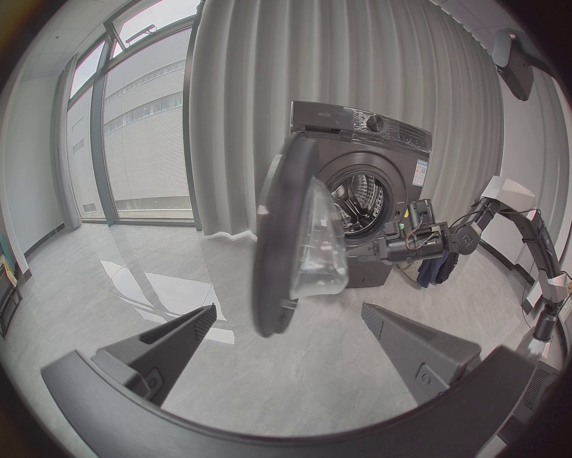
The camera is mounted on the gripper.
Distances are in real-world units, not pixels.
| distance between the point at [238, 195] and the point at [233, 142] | 376 mm |
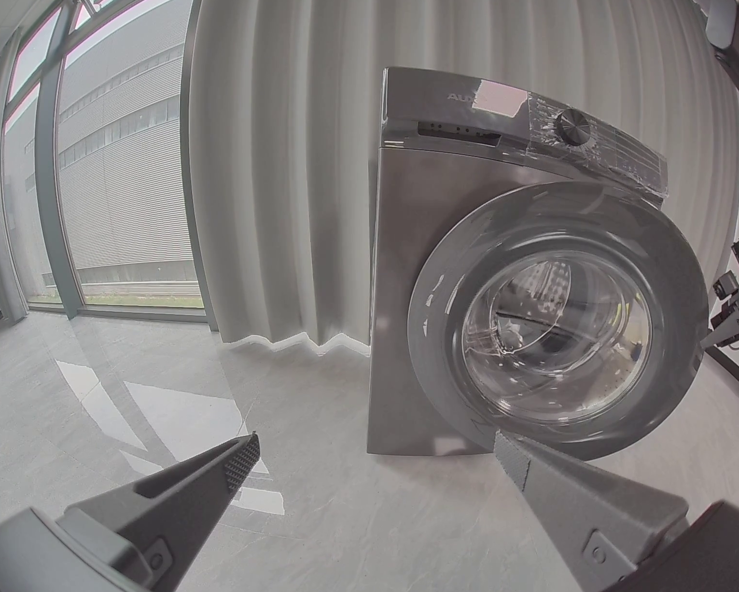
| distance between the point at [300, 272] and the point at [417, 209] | 686 mm |
